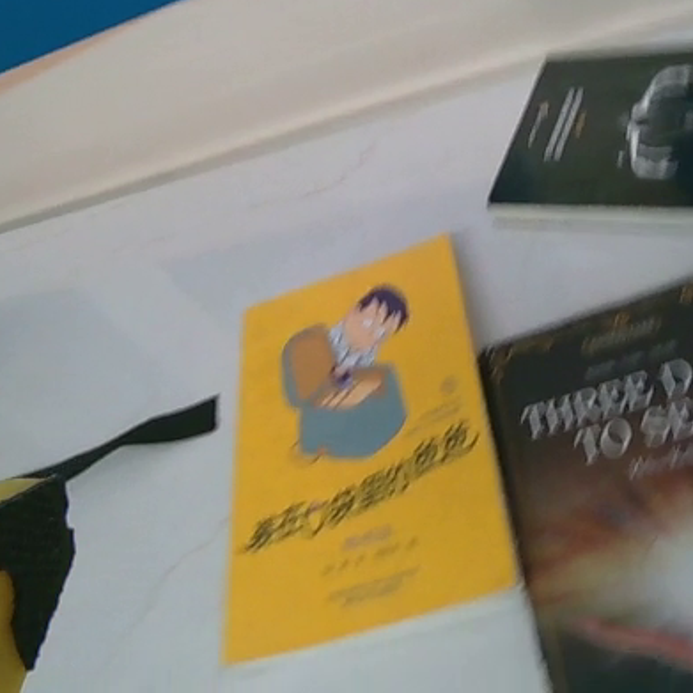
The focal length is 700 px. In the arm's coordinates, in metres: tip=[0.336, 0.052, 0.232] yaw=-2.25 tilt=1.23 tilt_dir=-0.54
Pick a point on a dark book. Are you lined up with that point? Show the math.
Dark book: pixel (670, 463)
Spot straight below the gripper: below the image
Offset right in the image: about 0.039 m
Offset up in the image: about 0.101 m
Image right, in the arm's axes = (cos(yaw), sin(yaw)) = (cos(-2.25), sin(-2.25)) = (-0.628, -0.778)
Image up, in the arm's axes = (-sin(yaw), cos(yaw)) = (0.778, -0.628)
Move = offset right * image right + offset up * image up = 0.039 * (-0.628, -0.778) + 0.101 * (0.778, -0.628) = (0.054, -0.094) m
New position = tip + move = (0.336, 0.052) + (0.054, -0.094) = (0.390, -0.042) m
Distance to move = sqrt(0.054^2 + (-0.094)^2) = 0.108 m
Lined up (within 0.02 m)? 0.108 >= 0.02, so no
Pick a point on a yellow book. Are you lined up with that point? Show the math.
Yellow book: pixel (360, 445)
Spot straight below the gripper: below the image
Offset right in the image: about -0.105 m
Offset up in the image: about 0.133 m
Image right, in the arm's axes = (cos(yaw), sin(yaw)) = (cos(-2.25), sin(-2.25)) = (-0.628, -0.778)
Image up, in the arm's axes = (-sin(yaw), cos(yaw)) = (0.778, -0.628)
Move = offset right * image right + offset up * image up = -0.105 * (-0.628, -0.778) + 0.133 * (0.778, -0.628) = (0.169, -0.002) m
New position = tip + move = (0.336, 0.052) + (0.169, -0.002) = (0.505, 0.050) m
Distance to move = sqrt(0.169^2 + (-0.002)^2) = 0.169 m
Lined up (within 0.02 m)? 0.169 >= 0.02, so no
